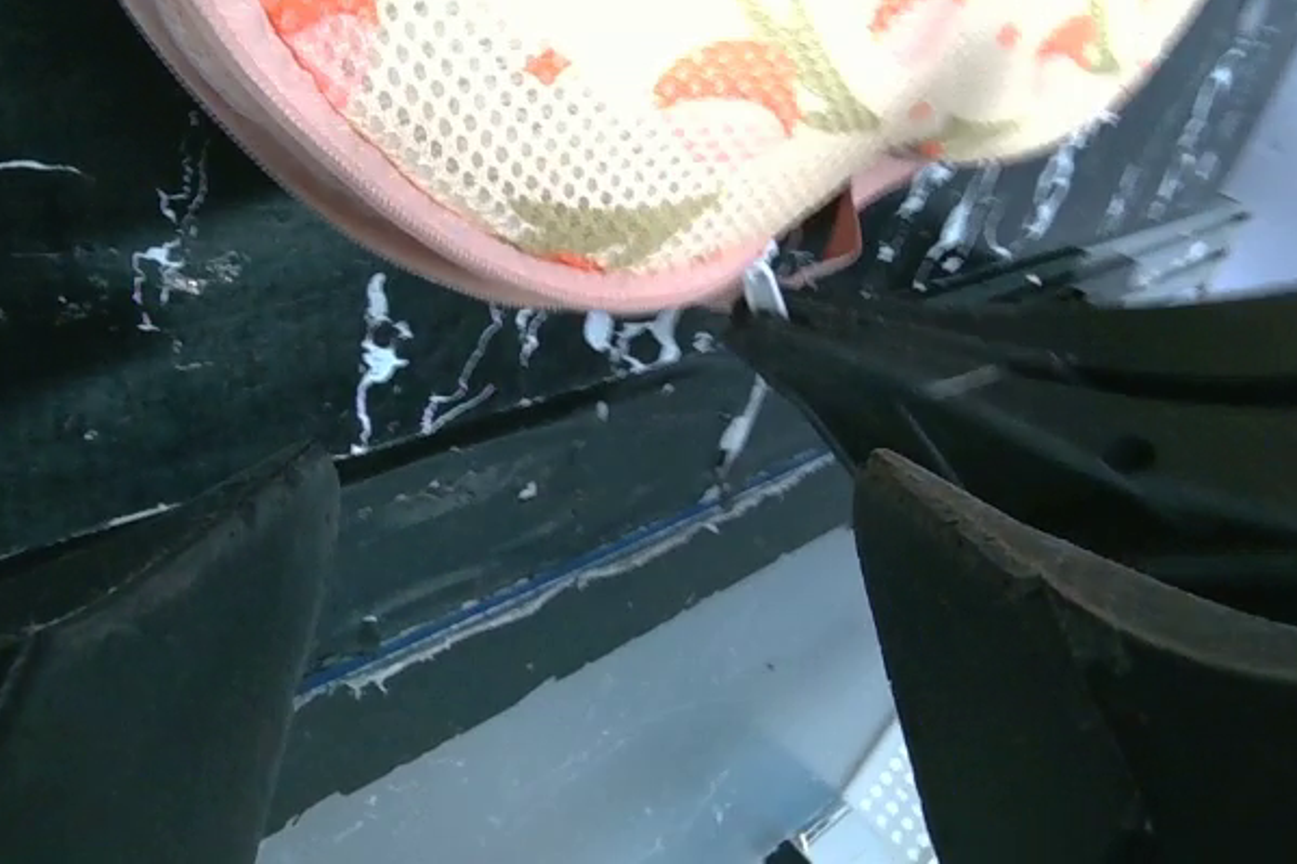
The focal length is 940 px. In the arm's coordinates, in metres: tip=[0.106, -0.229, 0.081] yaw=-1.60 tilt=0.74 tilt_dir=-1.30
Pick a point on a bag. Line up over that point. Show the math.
Bag: pixel (581, 46)
Where the gripper would land: (376, 284)
Gap right in the image ≈ 0.014 m
Gap up in the image ≈ 0.058 m
Image right, in the arm's axes = (cos(yaw), sin(yaw)) = (cos(-1.60), sin(-1.60)) = (-0.029, -1.000)
Image up, in the arm's axes = (-sin(yaw), cos(yaw)) = (1.000, -0.029)
Move = gap right × image right + gap up × image up = 0.014 × (-0.029, -1.000) + 0.058 × (1.000, -0.029) = (0.058, -0.016) m
New position = tip + move = (0.106, -0.229) + (0.058, -0.016) = (0.164, -0.245) m
Length of the move = √(0.058² + (-0.016)²) = 0.060 m
Lined up before moving (within 0.02 m)? 0.060 ≥ 0.02, so no
